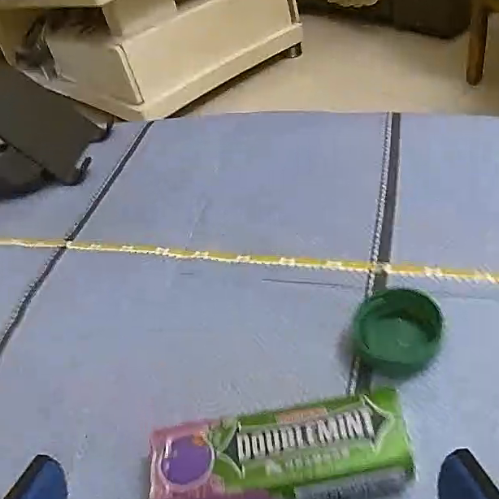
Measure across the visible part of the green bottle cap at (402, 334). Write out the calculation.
Actual span ≈ 3.4 cm
Opposite edges: (352, 322), (440, 344)
Span in the image = √((440 − 352)² + (344 − 322)²) = 91 px
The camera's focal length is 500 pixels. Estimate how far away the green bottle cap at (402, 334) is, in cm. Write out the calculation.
Depth = focal length × actual span / span in the image = 500 × 3.4 / 91 = 18.7 cm
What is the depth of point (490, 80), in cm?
111.0
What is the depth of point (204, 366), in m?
0.199
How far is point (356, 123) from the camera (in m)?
0.279
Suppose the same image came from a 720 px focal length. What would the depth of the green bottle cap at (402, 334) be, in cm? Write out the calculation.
Depth = focal length × actual span / span in the image = 720 × 3.4 / 91 = 26.9 cm
